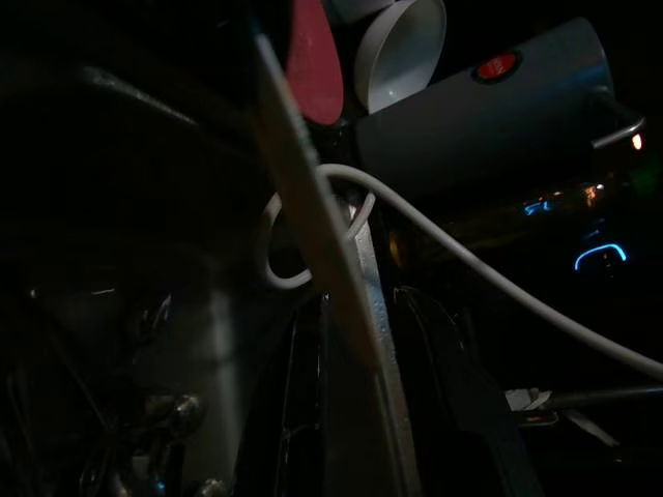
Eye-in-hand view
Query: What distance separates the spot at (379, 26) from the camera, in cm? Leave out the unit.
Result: 44.3
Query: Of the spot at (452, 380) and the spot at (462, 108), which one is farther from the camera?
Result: spot at (462, 108)
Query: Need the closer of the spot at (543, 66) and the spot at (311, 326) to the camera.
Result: spot at (311, 326)
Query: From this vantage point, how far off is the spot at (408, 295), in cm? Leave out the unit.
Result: 10.4
